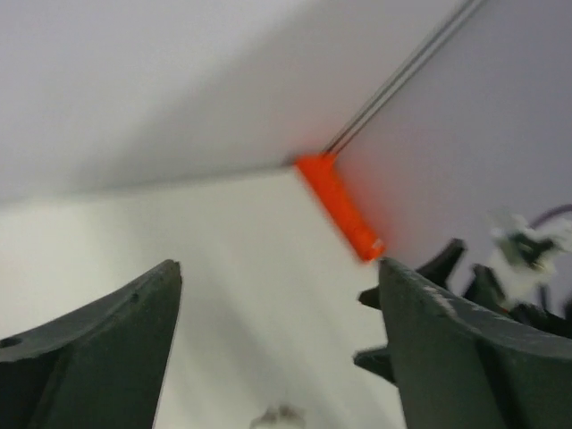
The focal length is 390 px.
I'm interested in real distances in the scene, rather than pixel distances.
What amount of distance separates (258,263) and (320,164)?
1.268 feet

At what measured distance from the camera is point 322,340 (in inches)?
27.03

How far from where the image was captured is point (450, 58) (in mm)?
773

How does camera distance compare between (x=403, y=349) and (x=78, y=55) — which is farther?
(x=78, y=55)

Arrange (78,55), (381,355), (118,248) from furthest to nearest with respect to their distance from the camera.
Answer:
(118,248), (78,55), (381,355)

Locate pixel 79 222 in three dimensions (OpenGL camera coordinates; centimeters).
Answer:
(-30.5, -1.3, -56.4)

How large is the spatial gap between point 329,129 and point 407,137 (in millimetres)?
179

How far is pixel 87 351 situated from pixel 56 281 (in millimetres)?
508

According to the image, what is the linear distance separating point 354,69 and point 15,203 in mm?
610

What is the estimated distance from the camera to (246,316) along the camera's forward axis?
24.77 inches

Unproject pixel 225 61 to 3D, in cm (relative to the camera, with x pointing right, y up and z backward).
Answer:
(-8.5, 21.7, -54.5)

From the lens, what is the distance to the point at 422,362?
96 mm

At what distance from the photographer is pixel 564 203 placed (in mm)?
688

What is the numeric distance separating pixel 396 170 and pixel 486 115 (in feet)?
0.72

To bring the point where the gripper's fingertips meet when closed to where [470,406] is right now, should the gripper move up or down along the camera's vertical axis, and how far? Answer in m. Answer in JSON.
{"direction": "down", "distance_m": 0.017}

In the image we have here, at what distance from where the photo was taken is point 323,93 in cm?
75.9

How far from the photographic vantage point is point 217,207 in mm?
727

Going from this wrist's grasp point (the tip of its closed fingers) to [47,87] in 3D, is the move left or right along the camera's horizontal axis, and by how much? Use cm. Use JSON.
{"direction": "left", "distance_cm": 26.5}

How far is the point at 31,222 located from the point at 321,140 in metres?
0.63

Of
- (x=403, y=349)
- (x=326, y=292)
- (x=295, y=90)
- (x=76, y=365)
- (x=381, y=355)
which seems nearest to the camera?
(x=76, y=365)

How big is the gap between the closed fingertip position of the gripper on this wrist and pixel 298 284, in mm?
591

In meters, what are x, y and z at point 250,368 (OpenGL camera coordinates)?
(-0.054, -0.233, -0.582)

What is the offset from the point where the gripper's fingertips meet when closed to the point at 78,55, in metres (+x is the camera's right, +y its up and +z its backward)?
(-0.224, 0.192, -0.268)

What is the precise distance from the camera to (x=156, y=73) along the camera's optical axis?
1.634ft

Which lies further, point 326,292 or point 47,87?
point 326,292

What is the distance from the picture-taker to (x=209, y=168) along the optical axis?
77.1 cm

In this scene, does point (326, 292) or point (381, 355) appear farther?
point (326, 292)
